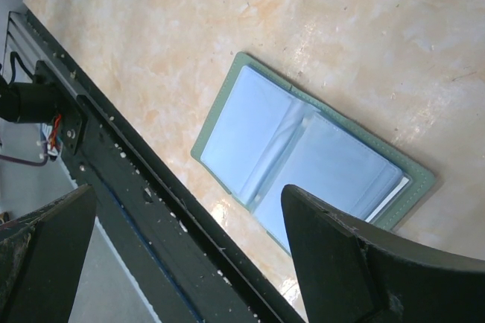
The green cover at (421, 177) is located 13.0 cm from the end effector's fingertips.
